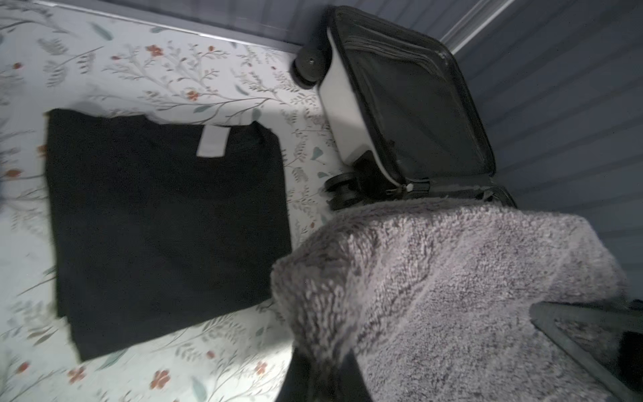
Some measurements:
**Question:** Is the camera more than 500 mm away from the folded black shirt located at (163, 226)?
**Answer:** No.

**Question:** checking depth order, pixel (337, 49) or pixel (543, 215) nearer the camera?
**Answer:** Pixel (543, 215).

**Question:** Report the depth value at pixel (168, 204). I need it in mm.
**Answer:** 261 mm.

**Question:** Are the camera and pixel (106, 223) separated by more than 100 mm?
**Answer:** Yes.

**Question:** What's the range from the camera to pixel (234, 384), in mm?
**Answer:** 262 mm.

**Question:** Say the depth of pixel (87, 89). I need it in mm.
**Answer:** 273 mm.

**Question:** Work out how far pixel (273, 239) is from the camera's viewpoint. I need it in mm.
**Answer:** 314 mm.

